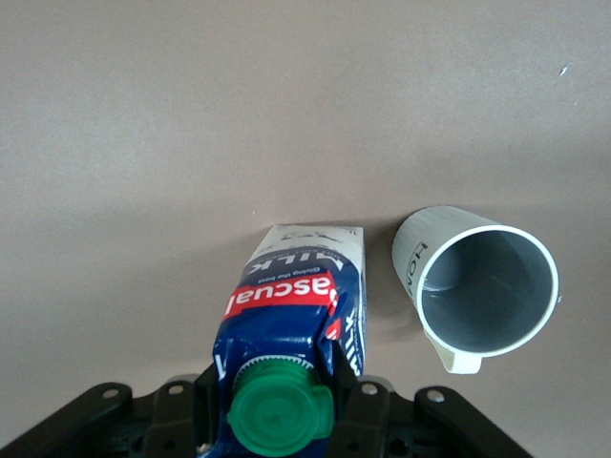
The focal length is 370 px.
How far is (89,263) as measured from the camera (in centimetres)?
32.3

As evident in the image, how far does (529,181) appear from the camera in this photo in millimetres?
296

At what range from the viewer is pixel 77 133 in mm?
299

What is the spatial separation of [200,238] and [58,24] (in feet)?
0.64

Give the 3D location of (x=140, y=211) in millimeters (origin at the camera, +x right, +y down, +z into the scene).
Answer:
(-142, -18, 312)

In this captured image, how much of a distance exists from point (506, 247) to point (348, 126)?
146 millimetres

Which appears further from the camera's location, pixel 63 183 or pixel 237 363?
pixel 63 183

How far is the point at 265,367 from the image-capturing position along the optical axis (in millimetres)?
123

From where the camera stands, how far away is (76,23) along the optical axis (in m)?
0.28

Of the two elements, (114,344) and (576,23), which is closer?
(576,23)

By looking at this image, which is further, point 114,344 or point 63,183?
point 114,344

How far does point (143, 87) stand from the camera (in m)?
0.29

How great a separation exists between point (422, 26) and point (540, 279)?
198 mm

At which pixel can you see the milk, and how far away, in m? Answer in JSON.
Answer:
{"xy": [285, 309], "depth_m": 0.136}

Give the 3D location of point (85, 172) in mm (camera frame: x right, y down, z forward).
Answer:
(-186, -51, 306)

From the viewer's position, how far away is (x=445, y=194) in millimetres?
300

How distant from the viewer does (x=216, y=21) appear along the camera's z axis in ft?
0.91

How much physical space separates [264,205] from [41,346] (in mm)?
252
